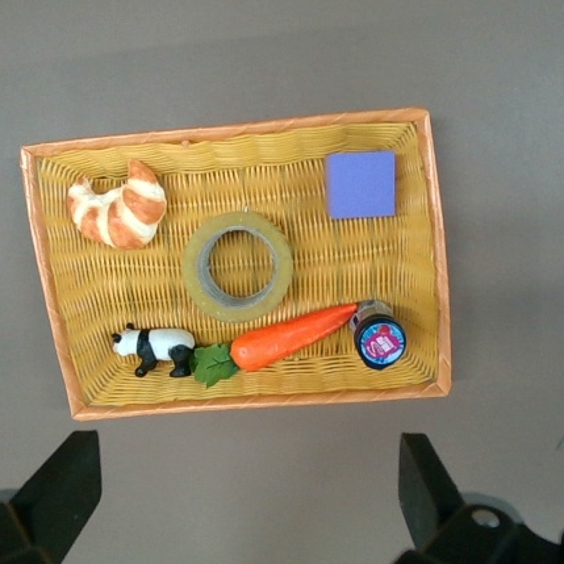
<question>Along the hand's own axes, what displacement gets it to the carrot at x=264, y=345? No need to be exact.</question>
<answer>Left by 1 centimetre; down by 5 centimetres; forward by 37 centimetres</answer>
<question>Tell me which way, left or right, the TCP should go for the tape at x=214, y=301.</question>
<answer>Left</answer>
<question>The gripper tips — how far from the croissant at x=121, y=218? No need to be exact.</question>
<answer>39 centimetres</answer>
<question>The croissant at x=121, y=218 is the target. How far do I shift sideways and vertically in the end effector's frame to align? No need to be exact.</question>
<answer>Left by 15 centimetres; up by 8 centimetres</answer>
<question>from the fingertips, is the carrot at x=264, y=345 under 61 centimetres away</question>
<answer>Yes</answer>
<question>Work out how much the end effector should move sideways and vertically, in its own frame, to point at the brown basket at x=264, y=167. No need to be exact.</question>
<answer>Left by 1 centimetre / up by 14 centimetres</answer>
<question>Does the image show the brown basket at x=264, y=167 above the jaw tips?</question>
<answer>Yes</answer>
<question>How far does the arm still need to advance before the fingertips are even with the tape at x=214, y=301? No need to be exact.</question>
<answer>35 centimetres</answer>
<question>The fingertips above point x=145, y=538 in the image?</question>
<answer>Yes</answer>
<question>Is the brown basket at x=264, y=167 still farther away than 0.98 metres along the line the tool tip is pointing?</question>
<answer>No</answer>
